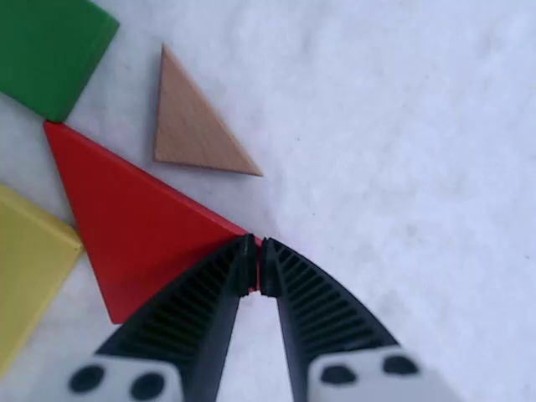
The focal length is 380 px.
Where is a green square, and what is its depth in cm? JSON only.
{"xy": [45, 49], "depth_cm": 10.9}
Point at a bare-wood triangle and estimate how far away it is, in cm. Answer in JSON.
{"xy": [193, 125], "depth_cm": 11.7}
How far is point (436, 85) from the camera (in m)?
0.129
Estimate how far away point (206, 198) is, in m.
0.129
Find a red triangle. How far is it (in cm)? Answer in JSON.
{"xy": [133, 227], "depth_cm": 11.9}
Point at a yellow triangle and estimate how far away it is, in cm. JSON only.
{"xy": [24, 267], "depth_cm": 12.1}
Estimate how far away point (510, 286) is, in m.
0.144
